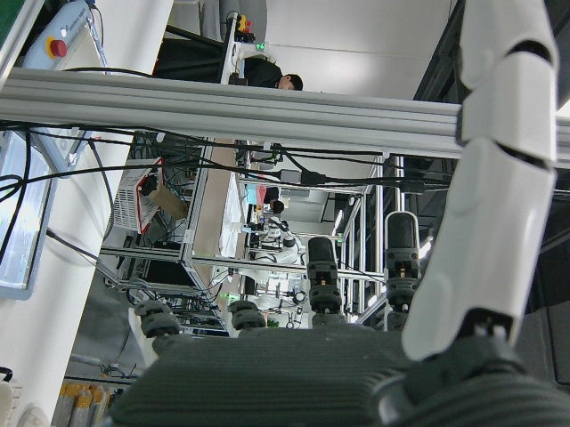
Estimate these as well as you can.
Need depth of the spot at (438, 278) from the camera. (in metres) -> 0.10 metres
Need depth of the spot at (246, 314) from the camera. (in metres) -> 0.22 metres
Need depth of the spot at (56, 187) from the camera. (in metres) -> 0.88 metres
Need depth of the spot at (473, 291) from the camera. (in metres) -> 0.09 metres
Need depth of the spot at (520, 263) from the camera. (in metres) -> 0.09 metres
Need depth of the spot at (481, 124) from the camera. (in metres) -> 0.10 metres
